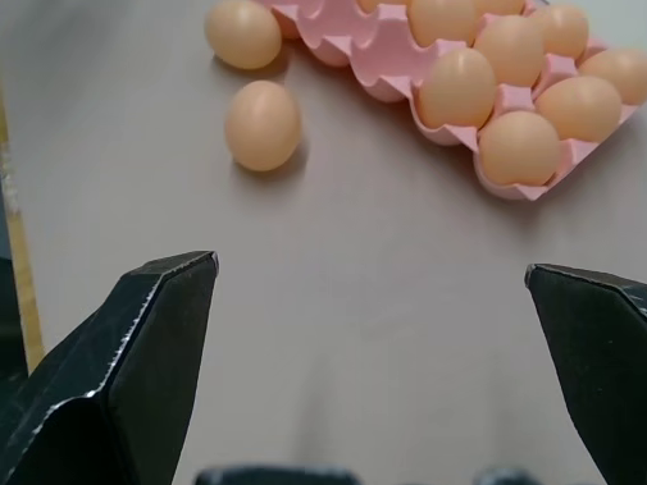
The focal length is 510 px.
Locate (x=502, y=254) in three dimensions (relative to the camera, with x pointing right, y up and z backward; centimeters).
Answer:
(8.4, -0.5, -23.3)

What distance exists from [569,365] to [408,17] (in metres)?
0.256

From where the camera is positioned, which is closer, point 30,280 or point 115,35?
point 30,280

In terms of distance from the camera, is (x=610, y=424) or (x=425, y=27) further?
(x=425, y=27)

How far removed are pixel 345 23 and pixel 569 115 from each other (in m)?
0.146

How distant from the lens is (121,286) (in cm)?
7.3

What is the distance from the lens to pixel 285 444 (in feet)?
0.591

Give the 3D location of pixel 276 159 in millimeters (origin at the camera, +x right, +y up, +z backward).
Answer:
(-23, 41, -247)

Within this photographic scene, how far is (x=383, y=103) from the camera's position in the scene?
0.979ft

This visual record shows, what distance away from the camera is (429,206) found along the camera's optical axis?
250 millimetres

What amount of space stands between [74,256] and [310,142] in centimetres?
13.0

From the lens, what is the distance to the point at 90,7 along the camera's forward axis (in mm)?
349

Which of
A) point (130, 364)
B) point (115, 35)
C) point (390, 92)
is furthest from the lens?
point (115, 35)

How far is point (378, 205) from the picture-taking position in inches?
9.82

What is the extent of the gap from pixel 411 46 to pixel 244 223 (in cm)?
14.3

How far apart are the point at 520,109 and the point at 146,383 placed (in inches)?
9.57

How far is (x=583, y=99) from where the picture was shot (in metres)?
0.243

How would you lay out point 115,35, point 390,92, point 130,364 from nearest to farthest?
point 130,364, point 390,92, point 115,35

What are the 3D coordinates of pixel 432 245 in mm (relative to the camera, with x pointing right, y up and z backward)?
(51, -1, -236)

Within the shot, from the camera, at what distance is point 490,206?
251 millimetres

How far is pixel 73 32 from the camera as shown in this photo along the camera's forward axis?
33.0cm

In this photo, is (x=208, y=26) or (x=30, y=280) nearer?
(x=30, y=280)

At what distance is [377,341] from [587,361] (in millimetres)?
128
